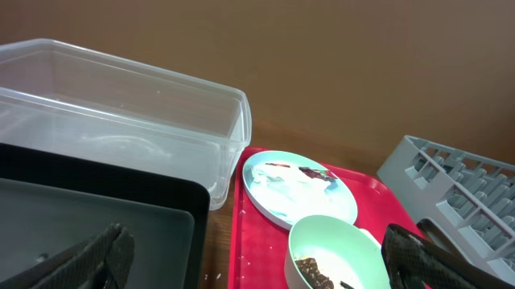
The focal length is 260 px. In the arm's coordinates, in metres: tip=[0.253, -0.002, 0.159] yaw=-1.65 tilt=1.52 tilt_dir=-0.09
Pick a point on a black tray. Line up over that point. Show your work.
Black tray: pixel (52, 216)
Spot straight below the gripper: below the picture
Error right in the picture ≈ -0.162 m
Error up in the picture ≈ 0.124 m
Picture right, in the arm's axes = (cos(yaw), sin(yaw)) = (cos(-1.65), sin(-1.65)) = (-0.079, -0.997)
Picture up, in the arm's axes = (-sin(yaw), cos(yaw)) = (0.997, -0.079)
Move = error right × picture right + error up × picture up = -0.162 × (-0.079, -0.997) + 0.124 × (0.997, -0.079) = (0.136, 0.152) m
Target = tip + move = (0.253, -0.002) + (0.136, 0.152) = (0.389, 0.150) m
Distance to move = √(0.136² + 0.152²) = 0.204 m
Lined up to begin with (within 0.02 m)? 0.204 ≥ 0.02, so no
